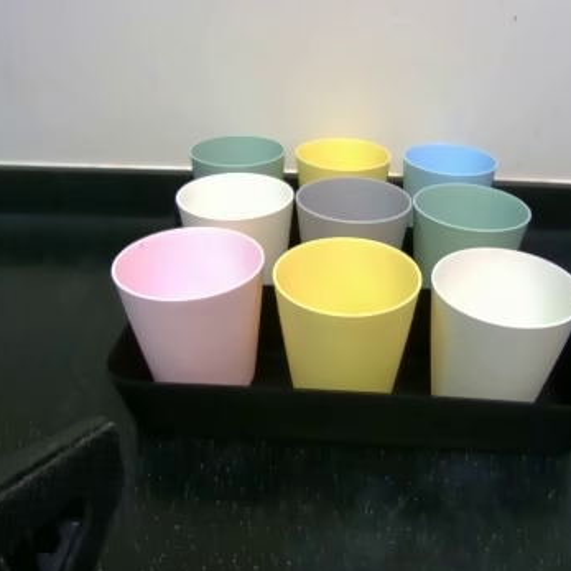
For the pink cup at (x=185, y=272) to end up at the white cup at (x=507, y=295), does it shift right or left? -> right
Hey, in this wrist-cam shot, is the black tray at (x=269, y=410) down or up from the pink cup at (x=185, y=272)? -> down
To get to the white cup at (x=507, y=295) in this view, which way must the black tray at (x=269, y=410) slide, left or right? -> right
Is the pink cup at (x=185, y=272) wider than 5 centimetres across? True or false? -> True.
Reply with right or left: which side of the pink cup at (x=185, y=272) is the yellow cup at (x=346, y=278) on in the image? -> right
